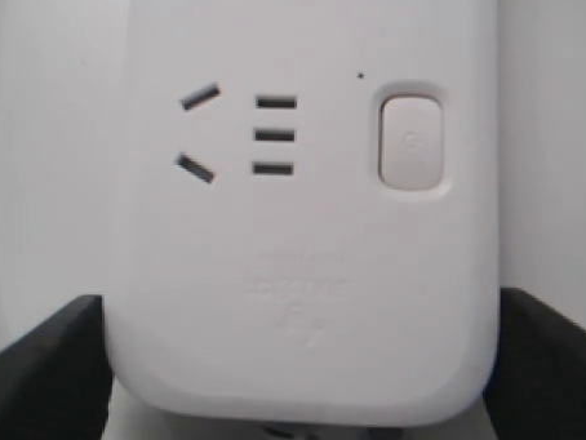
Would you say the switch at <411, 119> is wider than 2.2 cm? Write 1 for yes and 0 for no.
0
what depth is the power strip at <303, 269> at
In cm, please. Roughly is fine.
Estimated at 11 cm.
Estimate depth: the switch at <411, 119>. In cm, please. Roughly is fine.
The camera is 11 cm from the switch at <411, 119>.
